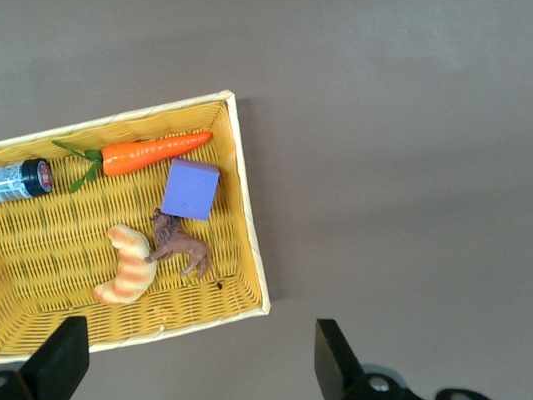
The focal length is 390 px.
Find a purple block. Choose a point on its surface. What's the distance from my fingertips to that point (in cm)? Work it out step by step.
Where the fingertips would meet: pixel (206, 327), depth ≈ 16.4 cm
Purple block: pixel (192, 182), depth ≈ 46.9 cm
Forward = object depth - fingertip depth = 46.9 - 16.4 = 30.5 cm
Right of the fingertips ≈ -3.6 cm
Down from the fingertips ≈ -6.5 cm
Total distance = √(forward² + right² + down²) = √(30.5² + (-3.6)² + (-6.5)²) = 31.4 cm
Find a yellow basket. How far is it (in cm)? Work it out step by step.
Position in the image: (27, 260)
Opposite edges: (70, 126), (117, 346)
Span in the image = √((117 - 70)² + (346 - 126)²) = 225 px
True span ≈ 29.0 cm
Distance = focal length · true span / span in the image = 390 · 29.0 / 225 = 50.3 cm
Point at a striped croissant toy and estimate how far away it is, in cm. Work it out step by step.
Position in the image: (136, 274)
Opposite edges: (119, 303), (136, 231)
Span in the image = √((136 - 119)² + (303 - 231)²) = 74 px
True span ≈ 10.4 cm
Distance = focal length · true span / span in the image = 390 · 10.4 / 74 = 54.8 cm
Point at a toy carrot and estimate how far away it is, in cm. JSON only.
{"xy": [119, 159], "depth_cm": 48.3}
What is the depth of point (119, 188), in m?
0.526
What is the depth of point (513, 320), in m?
0.600
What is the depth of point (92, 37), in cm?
48.8
